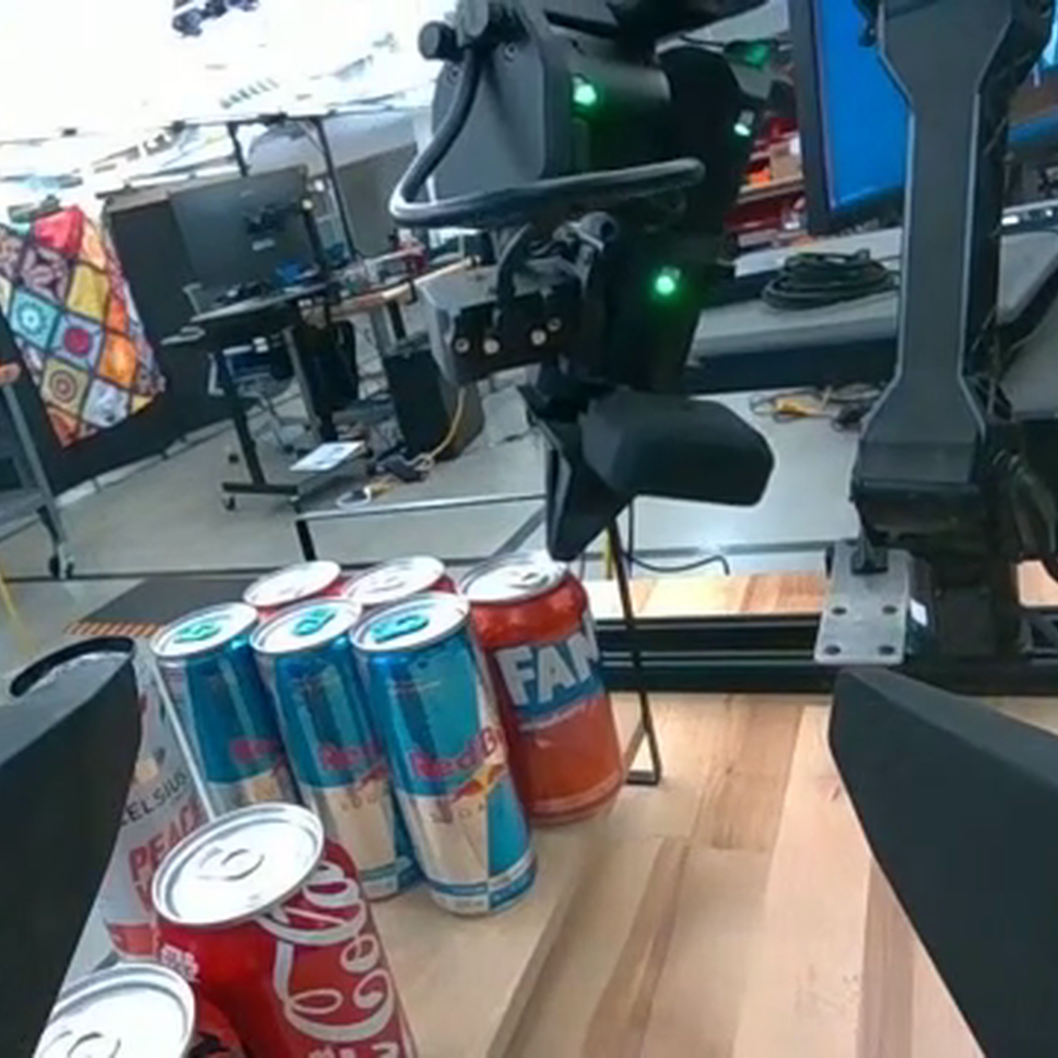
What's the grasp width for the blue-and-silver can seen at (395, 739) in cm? 5.0 centimetres
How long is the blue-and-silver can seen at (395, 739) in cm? 14.0 centimetres
